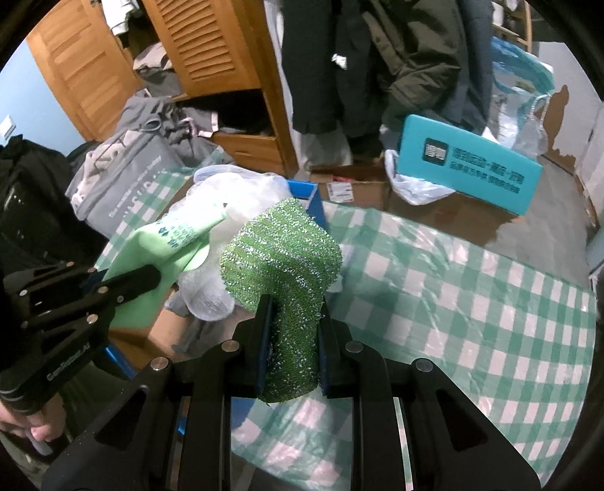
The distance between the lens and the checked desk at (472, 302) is 25.1 cm.
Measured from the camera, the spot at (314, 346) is 8.5 cm away.
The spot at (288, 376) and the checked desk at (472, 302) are 31.1 cm apart.
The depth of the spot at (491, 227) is 44.6 cm.
